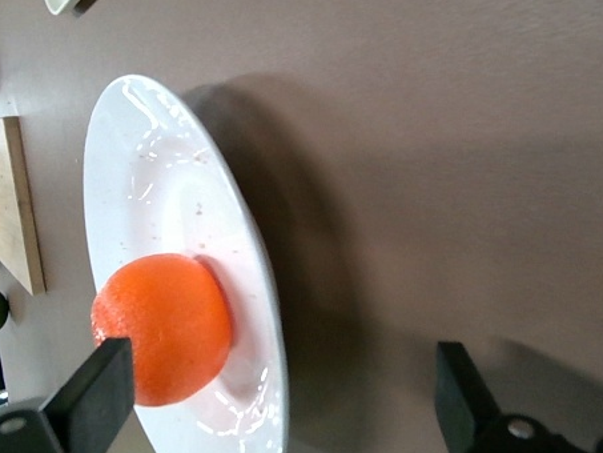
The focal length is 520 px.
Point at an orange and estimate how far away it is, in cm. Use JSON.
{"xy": [164, 303], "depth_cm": 24.2}
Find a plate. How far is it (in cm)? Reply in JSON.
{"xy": [161, 192], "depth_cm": 30.6}
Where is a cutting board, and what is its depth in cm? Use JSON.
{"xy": [16, 241], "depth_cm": 72.5}
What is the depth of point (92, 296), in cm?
50.5
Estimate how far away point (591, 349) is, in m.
0.131
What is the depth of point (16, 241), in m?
0.725
